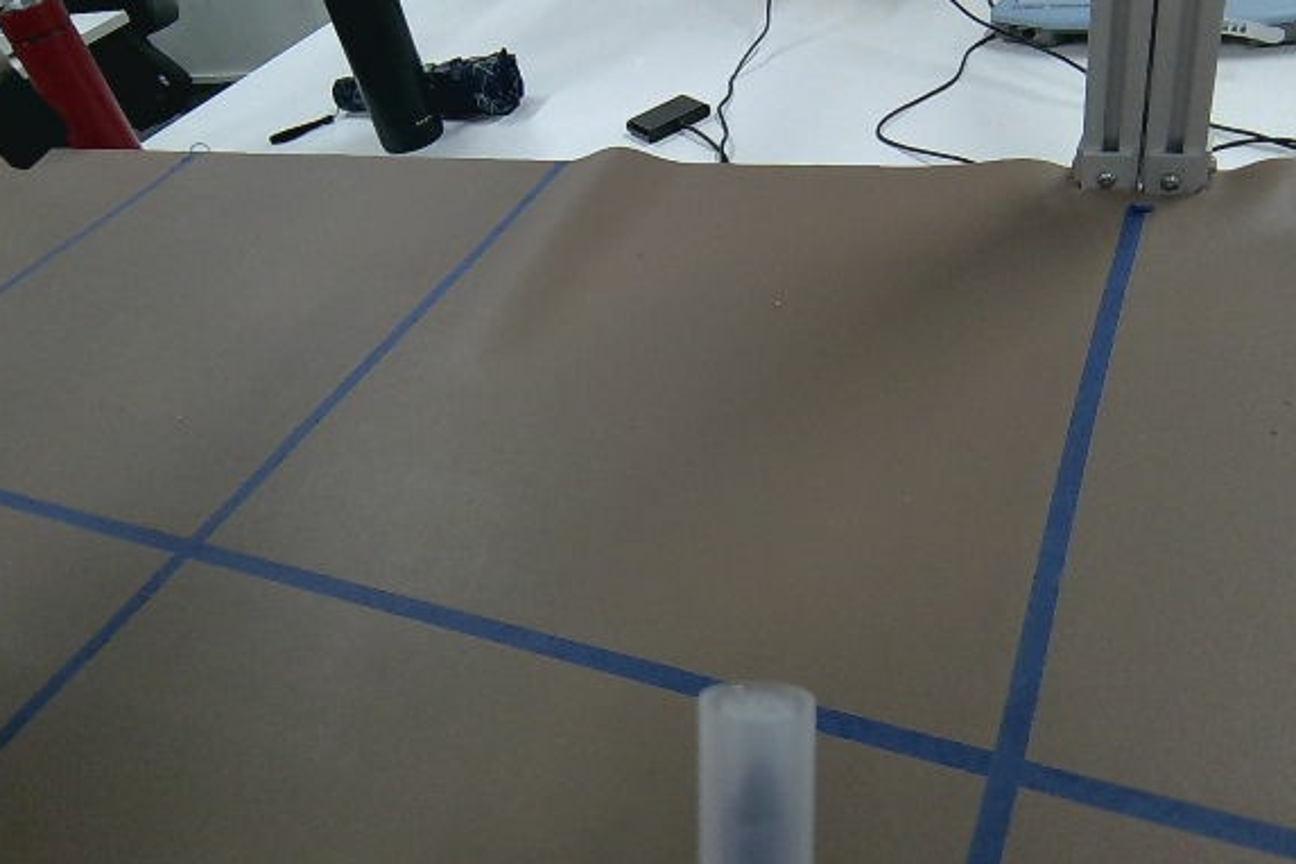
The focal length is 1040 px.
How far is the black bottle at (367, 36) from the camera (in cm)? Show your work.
Actual size: about 6.7 cm
Edges: (342, 47), (403, 22)
Size in pixels = sqrt((403 - 342)^2 + (47 - 22)^2) = 66 px
Depth = focal length * actual size / size in pixels = 1040 * 6.7 / 66 = 105.6 cm
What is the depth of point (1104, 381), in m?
0.481
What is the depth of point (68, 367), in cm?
70.2
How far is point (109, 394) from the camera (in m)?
0.662
